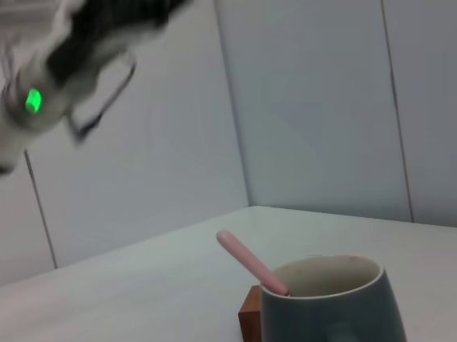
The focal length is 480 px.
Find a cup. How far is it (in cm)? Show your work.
Position in the image: (336, 332)
Endpoints: (261, 319), (400, 319)
Size in pixels = 400 - 261 = 139 px
Physical size ≈ 8.4 cm
Depth = focal length × physical size / size in pixels = 480 × 8.4 / 139 = 29.0 cm
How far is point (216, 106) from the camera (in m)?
0.983
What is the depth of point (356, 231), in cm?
72.1
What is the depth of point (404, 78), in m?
0.715
